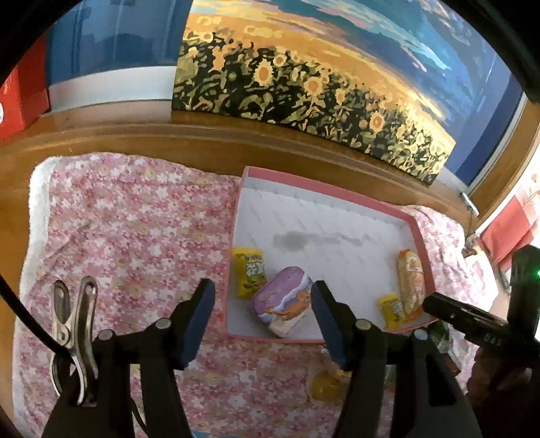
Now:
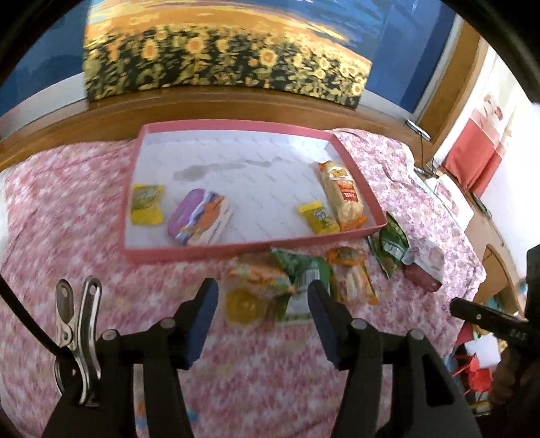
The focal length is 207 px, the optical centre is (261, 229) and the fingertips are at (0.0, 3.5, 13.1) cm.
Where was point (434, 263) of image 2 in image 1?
[460, 353]
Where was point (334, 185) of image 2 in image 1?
[409, 277]
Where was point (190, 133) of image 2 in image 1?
[291, 189]
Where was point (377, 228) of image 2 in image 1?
[430, 323]
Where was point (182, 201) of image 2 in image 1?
[278, 275]
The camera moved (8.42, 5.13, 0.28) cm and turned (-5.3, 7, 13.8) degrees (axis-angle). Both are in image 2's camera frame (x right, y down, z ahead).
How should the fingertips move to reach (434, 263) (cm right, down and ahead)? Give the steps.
In image 1: (460, 353)
Lens distortion: too large to triangulate
Estimated depth ~ 19.9 cm
Right of the camera ~ 22.8 cm
Down from the camera ~ 4.4 cm
Offset = (right, down, depth) - fingertips = (22.8, 4.4, 19.9) - (0.0, 3.5, 13.1) = (22.8, 0.9, 6.8) cm
Between the fingers? no
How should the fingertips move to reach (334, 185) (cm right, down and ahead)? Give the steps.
In image 1: (409, 277)
Lens distortion: too large to triangulate
Estimated depth ~ 24.1 cm
Right of the camera ~ 9.2 cm
Down from the camera ~ -5.5 cm
Offset = (right, down, depth) - fingertips = (9.2, -5.5, 24.1) - (0.0, 3.5, 13.1) = (9.2, -9.0, 11.0) cm
Between the fingers? no
